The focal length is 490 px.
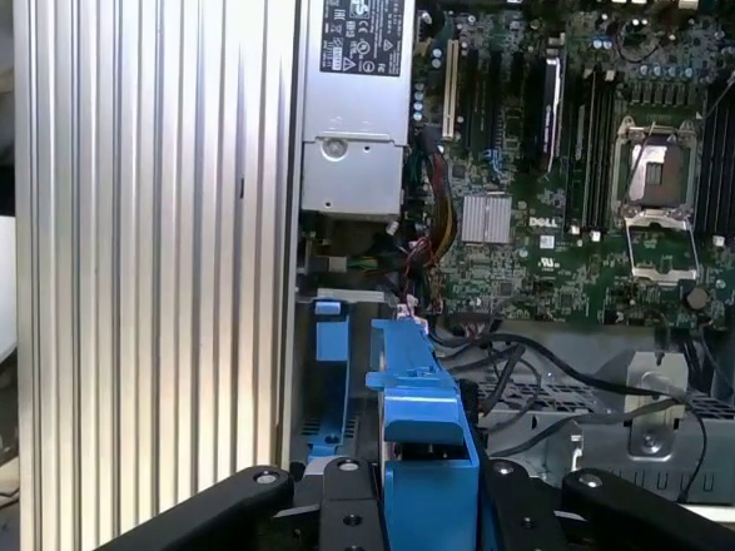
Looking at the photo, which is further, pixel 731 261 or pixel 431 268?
pixel 731 261

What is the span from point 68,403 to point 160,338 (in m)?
0.12

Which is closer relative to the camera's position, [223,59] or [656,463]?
[656,463]

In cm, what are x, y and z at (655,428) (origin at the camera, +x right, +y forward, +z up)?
(23.0, 38.3, -12.2)

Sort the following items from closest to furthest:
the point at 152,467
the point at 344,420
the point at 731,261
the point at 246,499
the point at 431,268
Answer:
the point at 246,499
the point at 344,420
the point at 431,268
the point at 731,261
the point at 152,467

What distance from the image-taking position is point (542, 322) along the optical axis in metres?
0.47

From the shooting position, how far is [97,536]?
0.50 meters

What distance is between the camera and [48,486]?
1.643 feet

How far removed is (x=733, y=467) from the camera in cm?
38.3

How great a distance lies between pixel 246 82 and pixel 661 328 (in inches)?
18.39

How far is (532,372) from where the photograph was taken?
0.47 meters

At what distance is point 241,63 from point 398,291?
269 mm

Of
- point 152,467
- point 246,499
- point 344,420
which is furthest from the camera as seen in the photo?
point 152,467

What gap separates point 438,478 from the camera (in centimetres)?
10.5

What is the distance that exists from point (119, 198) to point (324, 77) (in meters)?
0.29

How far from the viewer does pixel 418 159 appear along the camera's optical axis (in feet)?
1.38

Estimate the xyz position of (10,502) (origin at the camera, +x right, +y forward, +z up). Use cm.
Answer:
(-43.7, 60.0, -27.8)

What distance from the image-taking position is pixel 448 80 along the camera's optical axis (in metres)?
0.43

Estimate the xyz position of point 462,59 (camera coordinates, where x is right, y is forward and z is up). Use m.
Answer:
(0.086, 0.442, 0.196)

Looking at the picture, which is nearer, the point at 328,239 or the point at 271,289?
the point at 328,239

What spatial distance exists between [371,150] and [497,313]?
8.89 inches

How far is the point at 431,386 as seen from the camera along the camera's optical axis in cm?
12.6

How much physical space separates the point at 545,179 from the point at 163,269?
1.238 ft
